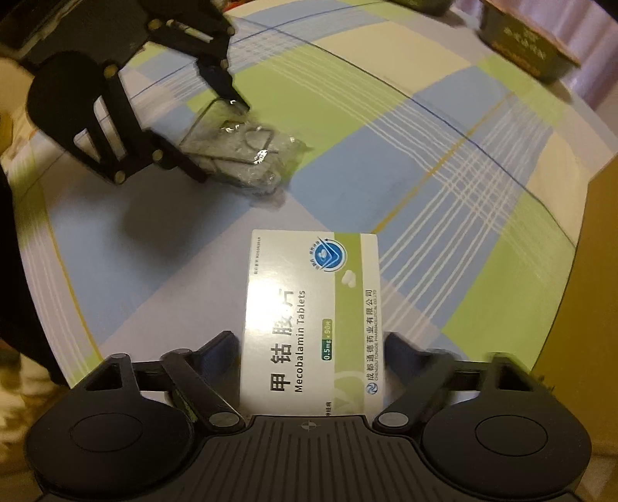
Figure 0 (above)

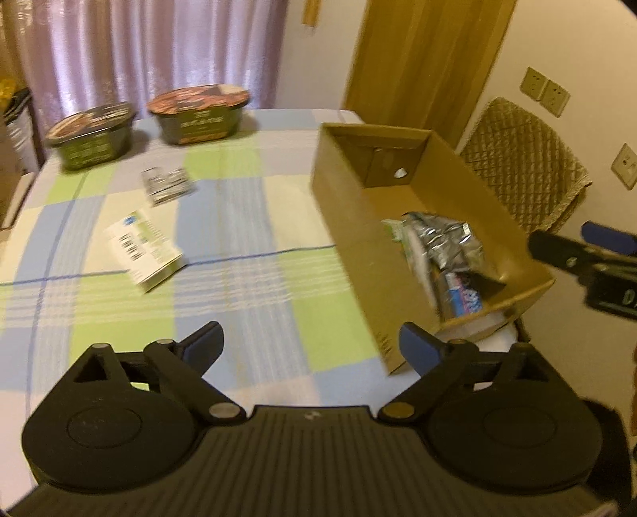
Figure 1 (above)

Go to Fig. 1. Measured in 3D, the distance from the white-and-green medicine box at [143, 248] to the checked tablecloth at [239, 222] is 14.7 cm.
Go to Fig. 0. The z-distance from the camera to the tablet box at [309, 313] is 13.0 cm.
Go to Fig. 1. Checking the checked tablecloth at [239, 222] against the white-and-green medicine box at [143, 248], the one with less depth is the white-and-green medicine box.
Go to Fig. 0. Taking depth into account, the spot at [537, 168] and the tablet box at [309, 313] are 27.1 cm apart.
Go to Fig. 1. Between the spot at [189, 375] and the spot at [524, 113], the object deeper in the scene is the spot at [524, 113].
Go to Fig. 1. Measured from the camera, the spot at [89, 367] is 7.0 cm away.
